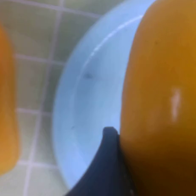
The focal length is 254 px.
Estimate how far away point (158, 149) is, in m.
0.079
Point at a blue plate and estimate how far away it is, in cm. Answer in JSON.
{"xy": [83, 107], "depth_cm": 19.4}
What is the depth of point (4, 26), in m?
0.192
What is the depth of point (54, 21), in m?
0.194
